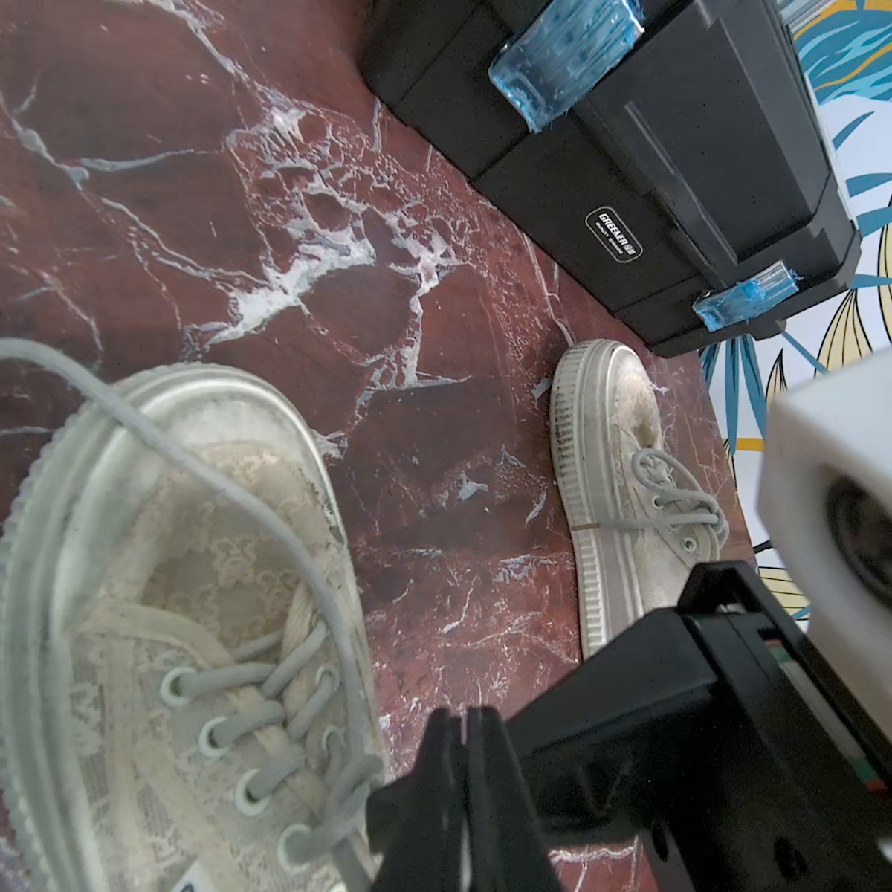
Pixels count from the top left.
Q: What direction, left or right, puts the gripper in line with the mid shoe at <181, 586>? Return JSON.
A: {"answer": "left"}
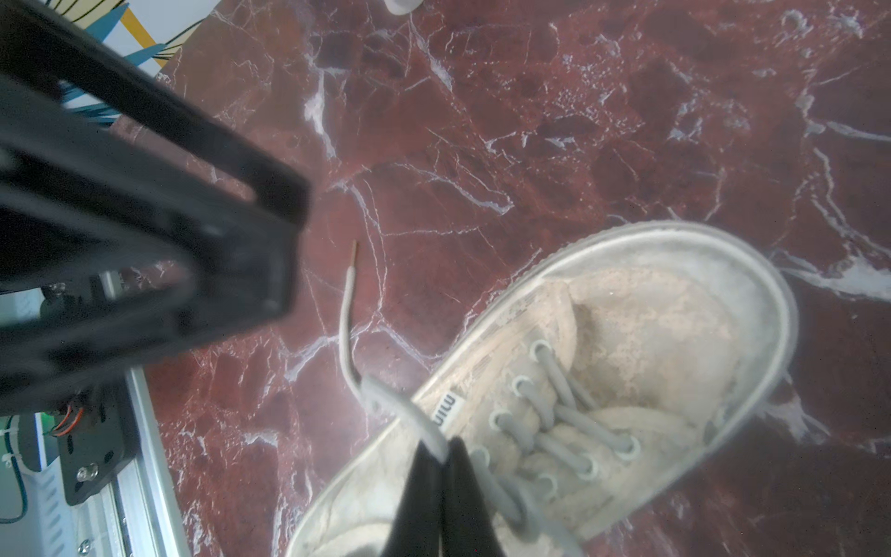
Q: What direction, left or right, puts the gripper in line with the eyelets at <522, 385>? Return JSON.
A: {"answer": "right"}
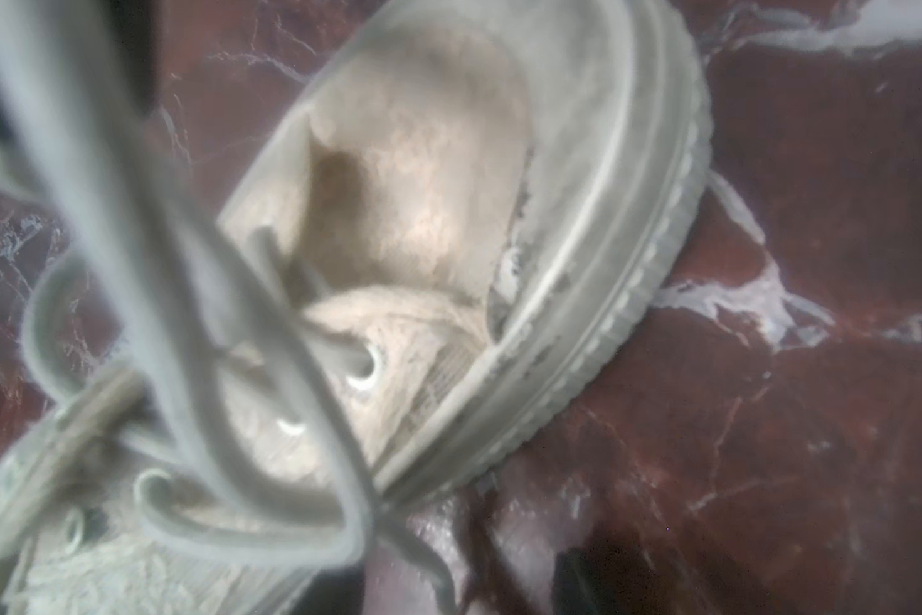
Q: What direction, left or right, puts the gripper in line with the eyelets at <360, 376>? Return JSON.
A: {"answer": "left"}
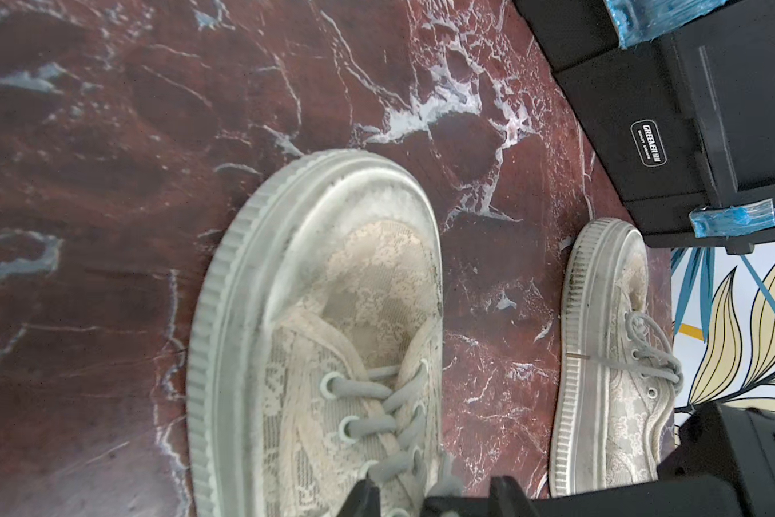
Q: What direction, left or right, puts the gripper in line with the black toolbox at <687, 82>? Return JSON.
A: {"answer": "right"}
